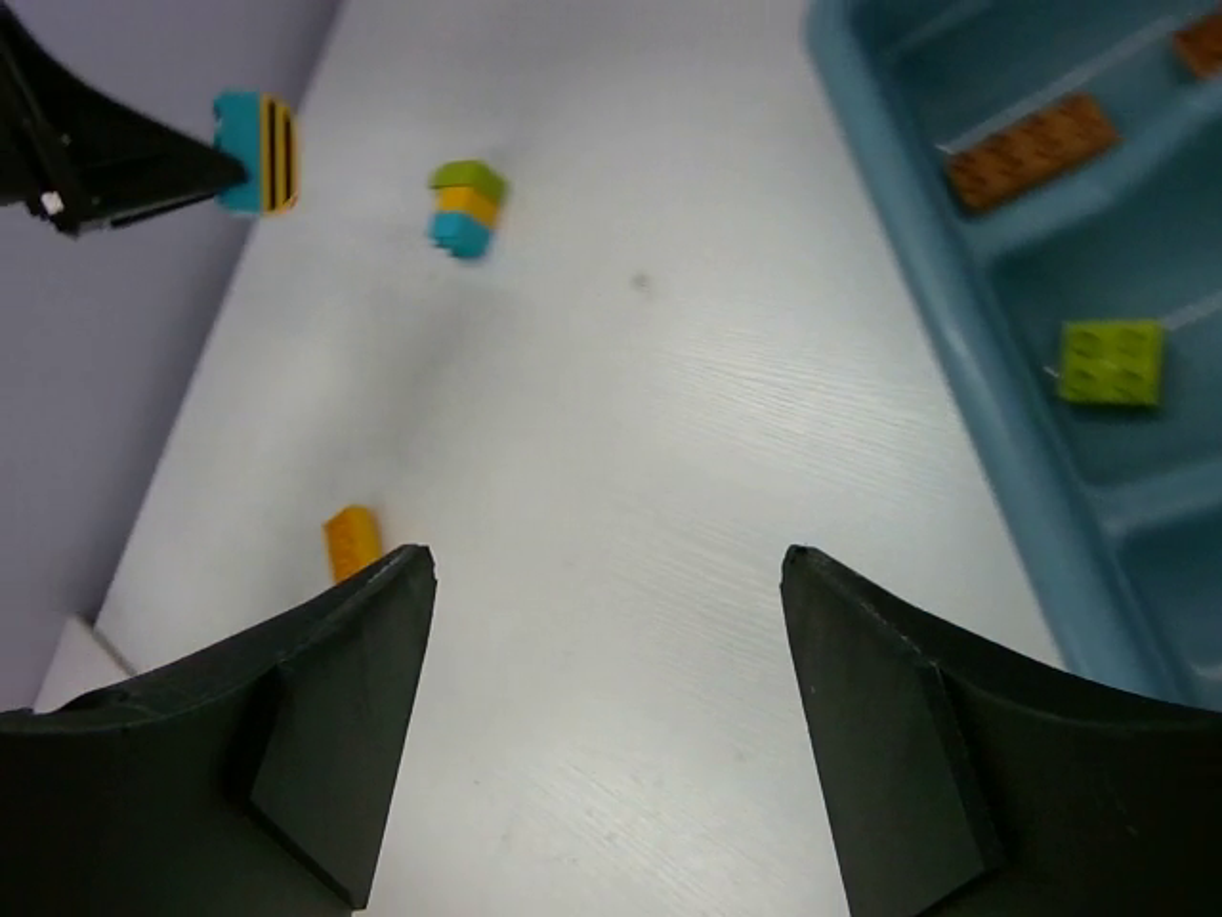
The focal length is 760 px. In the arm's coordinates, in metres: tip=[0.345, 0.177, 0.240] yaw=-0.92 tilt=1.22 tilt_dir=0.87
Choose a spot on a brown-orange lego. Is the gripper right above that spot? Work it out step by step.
Brown-orange lego: pixel (1030, 149)
Where the gripper would land: (883, 635)
Error right in the picture ≈ 0.093 m
Error up in the picture ≈ 0.211 m
Picture right, in the arm's axes = (cos(yaw), sin(yaw)) = (cos(-0.92), sin(-0.92)) = (0.606, -0.796)
Picture up, in the arm's axes = (-sin(yaw), cos(yaw)) = (0.796, 0.606)
Move = error right × picture right + error up × picture up = 0.093 × (0.606, -0.796) + 0.211 × (0.796, 0.606) = (0.224, 0.054) m
Goal = tip + move = (0.345, 0.177) + (0.224, 0.054) = (0.569, 0.231) m
Length of the move = √(0.224² + 0.054²) = 0.230 m
Lined up (within 0.02 m)? 0.230 ≥ 0.02, so no
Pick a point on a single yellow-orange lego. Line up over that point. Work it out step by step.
Single yellow-orange lego: pixel (352, 539)
Where the gripper would land: (883, 635)
Error right in the picture ≈ -0.341 m
Error up in the picture ≈ 0.075 m
Picture right, in the arm's axes = (cos(yaw), sin(yaw)) = (cos(-0.92), sin(-0.92)) = (0.606, -0.796)
Picture up, in the arm's axes = (-sin(yaw), cos(yaw)) = (0.796, 0.606)
Move = error right × picture right + error up × picture up = -0.341 × (0.606, -0.796) + 0.075 × (0.796, 0.606) = (-0.147, 0.317) m
Goal = tip + move = (0.345, 0.177) + (-0.147, 0.317) = (0.198, 0.494) m
Length of the move = √((-0.147)² + 0.317²) = 0.349 m
Lined up before the move (within 0.02 m)? 0.349 ≥ 0.02, so no
